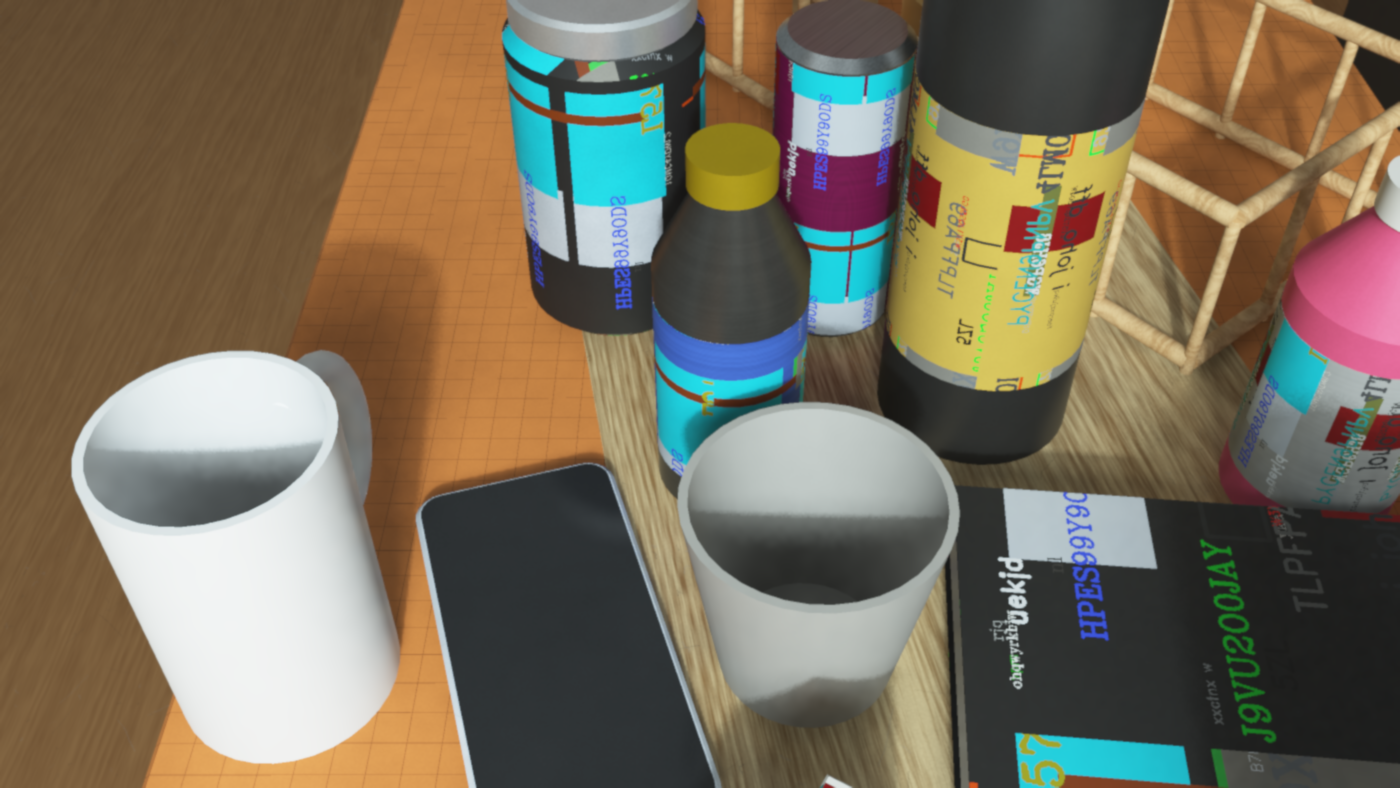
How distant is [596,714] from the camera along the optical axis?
43.7 cm

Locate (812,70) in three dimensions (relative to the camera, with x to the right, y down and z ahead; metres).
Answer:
(0.041, -0.118, 0.492)

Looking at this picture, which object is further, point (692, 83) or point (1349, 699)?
point (692, 83)

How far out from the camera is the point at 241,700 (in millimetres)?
410

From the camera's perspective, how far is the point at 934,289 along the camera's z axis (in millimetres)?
480

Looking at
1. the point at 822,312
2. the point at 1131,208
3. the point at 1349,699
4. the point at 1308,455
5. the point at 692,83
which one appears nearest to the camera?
the point at 1349,699

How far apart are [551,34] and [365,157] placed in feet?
0.76

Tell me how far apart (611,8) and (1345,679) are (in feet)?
1.09

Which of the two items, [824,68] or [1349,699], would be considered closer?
[1349,699]

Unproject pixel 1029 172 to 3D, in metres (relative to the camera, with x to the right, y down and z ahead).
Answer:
(0.105, -0.071, 0.433)

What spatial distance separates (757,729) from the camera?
1.450 feet

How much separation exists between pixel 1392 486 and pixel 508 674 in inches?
12.44

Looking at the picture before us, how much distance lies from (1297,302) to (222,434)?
354 millimetres

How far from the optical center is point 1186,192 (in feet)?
1.71

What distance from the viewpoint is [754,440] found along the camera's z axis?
1.442ft

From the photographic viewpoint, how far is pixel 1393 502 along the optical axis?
49.4 cm

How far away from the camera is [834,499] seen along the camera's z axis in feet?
1.50
